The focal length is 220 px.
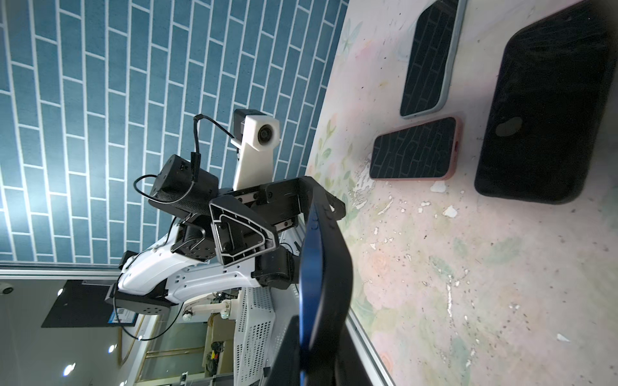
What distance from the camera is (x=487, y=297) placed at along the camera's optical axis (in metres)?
0.212

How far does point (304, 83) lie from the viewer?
68.1 centimetres

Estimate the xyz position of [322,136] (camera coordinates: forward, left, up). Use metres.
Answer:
(0.631, -0.025, 0.176)

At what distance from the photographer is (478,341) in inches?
8.42

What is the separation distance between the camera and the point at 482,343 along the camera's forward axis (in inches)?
8.27

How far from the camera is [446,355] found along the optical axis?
0.784 ft

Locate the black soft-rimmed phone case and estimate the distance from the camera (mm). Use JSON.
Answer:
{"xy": [547, 109], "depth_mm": 184}

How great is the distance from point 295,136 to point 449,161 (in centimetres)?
54.8

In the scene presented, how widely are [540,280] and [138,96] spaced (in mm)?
807

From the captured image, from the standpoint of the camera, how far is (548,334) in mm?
171

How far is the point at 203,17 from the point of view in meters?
0.546

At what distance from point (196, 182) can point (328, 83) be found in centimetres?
53.1

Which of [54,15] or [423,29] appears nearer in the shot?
[423,29]

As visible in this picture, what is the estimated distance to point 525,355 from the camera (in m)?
0.182

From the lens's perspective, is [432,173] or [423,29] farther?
[423,29]

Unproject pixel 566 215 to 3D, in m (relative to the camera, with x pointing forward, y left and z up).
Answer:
(0.172, -0.200, -0.010)

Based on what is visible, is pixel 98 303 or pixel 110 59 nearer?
pixel 110 59

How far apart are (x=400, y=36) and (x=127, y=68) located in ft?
2.062
